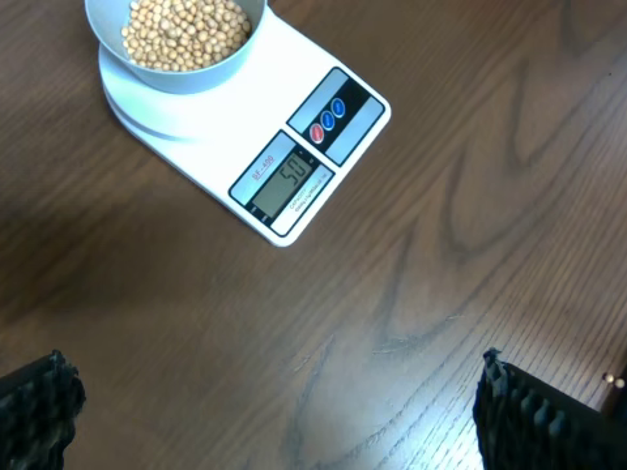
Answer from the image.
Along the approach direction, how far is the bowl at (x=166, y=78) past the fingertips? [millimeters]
roughly 233mm
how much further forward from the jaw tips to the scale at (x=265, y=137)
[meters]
roughly 0.26m
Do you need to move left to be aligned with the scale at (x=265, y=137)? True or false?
true
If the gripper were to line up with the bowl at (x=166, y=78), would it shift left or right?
left
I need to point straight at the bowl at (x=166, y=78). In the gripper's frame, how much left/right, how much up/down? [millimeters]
78mm left / 41mm up
